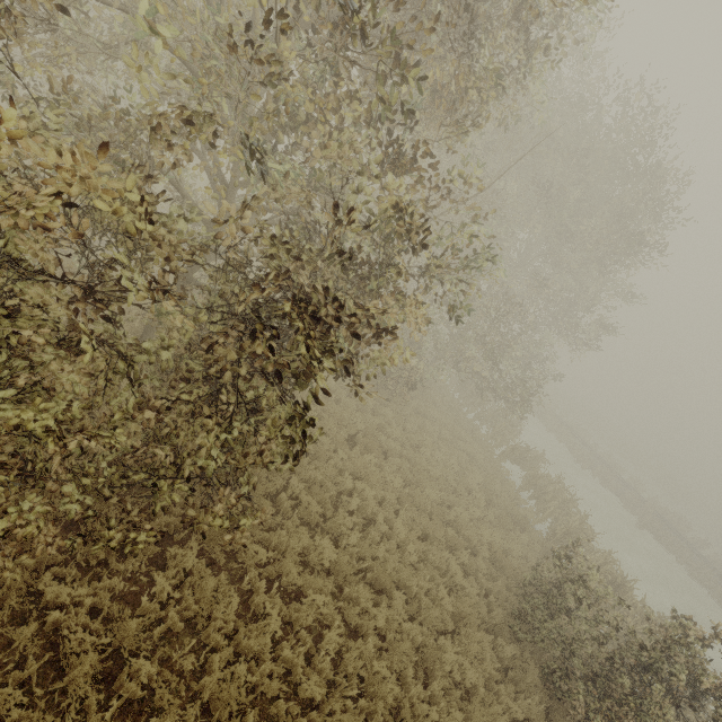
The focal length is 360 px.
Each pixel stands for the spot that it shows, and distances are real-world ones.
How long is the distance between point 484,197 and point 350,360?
28.4ft

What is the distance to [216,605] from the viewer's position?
5.70m

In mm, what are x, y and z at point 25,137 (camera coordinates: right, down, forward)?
(-2028, -1353, 2182)

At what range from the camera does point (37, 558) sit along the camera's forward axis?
492 centimetres

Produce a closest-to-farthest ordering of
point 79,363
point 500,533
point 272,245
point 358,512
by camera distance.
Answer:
point 79,363, point 272,245, point 358,512, point 500,533

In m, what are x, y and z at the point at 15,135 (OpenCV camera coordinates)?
(-2.06, -1.34, 2.15)

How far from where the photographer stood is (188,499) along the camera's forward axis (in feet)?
16.3

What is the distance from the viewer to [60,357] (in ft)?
10.5

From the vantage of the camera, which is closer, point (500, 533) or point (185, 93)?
point (185, 93)

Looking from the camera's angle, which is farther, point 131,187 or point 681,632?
point 681,632

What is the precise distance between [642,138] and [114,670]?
19.8 m

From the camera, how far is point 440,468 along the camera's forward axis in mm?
13938

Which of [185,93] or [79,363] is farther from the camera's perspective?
[185,93]

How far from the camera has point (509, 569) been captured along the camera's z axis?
11312mm

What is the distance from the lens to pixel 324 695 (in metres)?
5.86

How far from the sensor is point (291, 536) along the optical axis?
25.3ft

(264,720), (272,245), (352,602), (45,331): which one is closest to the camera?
(45,331)

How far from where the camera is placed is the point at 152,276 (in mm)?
3203

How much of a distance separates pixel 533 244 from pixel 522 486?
40.9ft

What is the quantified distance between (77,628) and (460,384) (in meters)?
21.3

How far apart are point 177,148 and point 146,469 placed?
415 centimetres

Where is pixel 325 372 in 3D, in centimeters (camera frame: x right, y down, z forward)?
(-131, 44, 1333)
